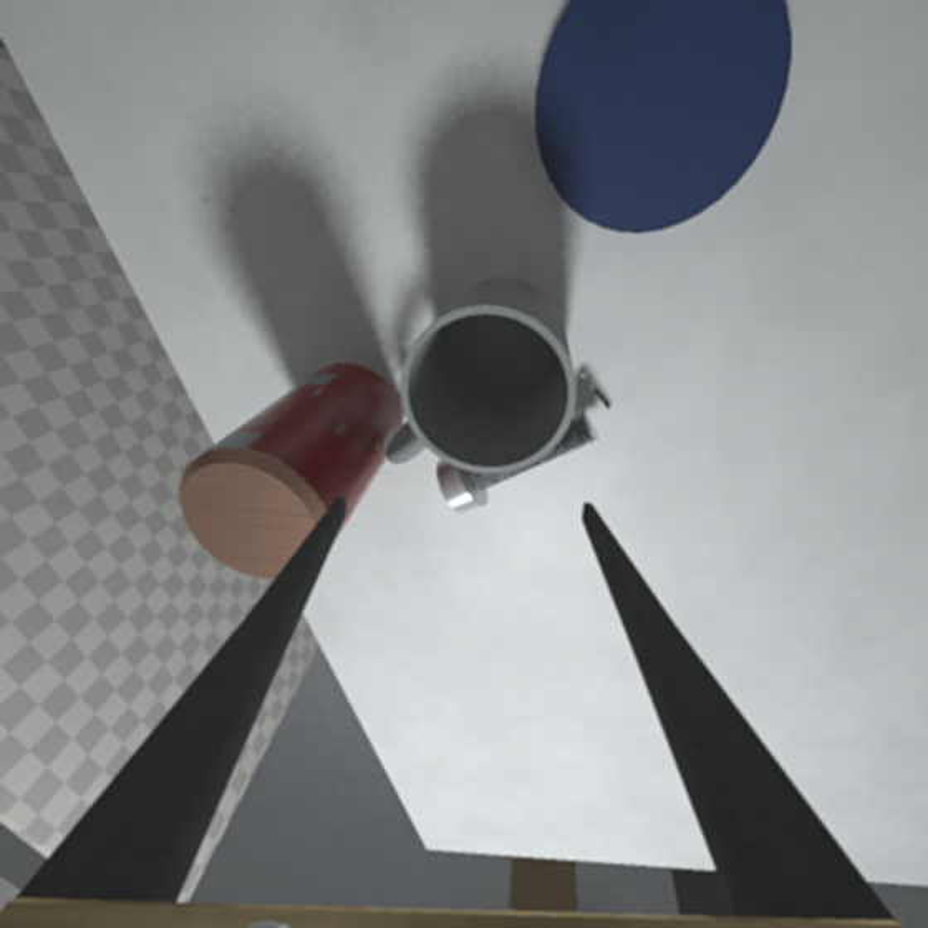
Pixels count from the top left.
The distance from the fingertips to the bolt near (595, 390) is 15.2 centimeters.
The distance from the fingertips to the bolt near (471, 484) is 13.4 centimeters.
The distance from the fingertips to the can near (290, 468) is 7.7 centimeters.
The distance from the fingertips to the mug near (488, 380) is 14.2 centimeters.
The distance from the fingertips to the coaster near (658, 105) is 19.5 centimeters.
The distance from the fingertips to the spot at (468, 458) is 7.2 centimeters.
